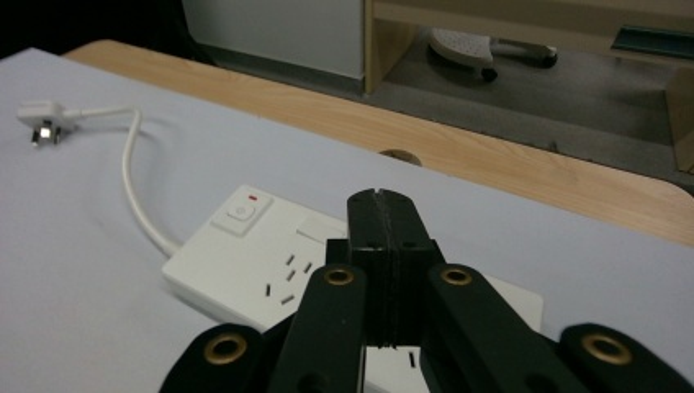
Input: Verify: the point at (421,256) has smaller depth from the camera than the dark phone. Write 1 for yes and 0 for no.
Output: No dark phone in view.
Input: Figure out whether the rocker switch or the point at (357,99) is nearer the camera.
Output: The rocker switch.
